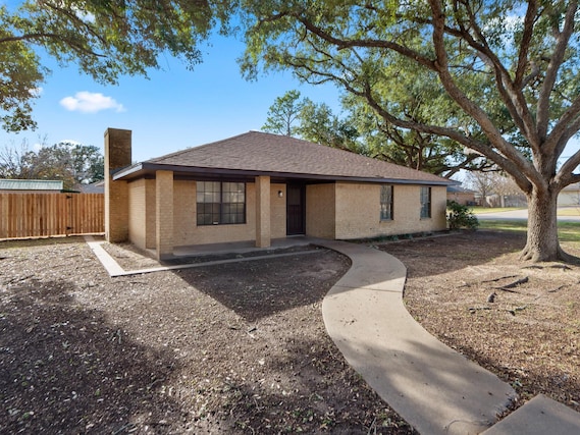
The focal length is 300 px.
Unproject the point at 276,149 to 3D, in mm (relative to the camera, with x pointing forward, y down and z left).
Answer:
(12462, -2857, 537)

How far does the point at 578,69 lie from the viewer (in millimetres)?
10742

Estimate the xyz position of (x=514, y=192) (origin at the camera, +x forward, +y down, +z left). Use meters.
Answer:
(52.31, -4.61, -40.48)

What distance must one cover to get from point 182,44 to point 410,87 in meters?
11.9

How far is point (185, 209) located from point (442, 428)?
9437mm

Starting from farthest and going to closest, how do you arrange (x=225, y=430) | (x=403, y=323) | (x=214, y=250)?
(x=214, y=250) > (x=403, y=323) > (x=225, y=430)

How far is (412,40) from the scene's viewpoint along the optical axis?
9687mm

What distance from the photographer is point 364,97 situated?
1095 centimetres

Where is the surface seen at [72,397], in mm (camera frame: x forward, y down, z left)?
(2774, 1639, 1969)

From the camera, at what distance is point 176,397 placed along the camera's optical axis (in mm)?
2752

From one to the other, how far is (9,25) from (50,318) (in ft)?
38.0

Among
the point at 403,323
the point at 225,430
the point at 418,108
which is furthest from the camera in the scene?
the point at 418,108

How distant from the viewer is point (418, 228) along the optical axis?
14612 mm

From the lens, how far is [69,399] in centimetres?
274

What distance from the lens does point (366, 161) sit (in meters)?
15.1

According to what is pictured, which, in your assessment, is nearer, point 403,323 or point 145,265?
point 403,323

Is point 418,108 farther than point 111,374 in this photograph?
Yes

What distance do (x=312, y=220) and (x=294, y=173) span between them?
3481 millimetres

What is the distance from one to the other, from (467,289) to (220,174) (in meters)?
7.37

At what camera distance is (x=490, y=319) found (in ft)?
14.3

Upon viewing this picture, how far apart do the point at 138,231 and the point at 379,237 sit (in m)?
9.56

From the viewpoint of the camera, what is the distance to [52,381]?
304cm

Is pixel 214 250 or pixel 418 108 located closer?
pixel 214 250
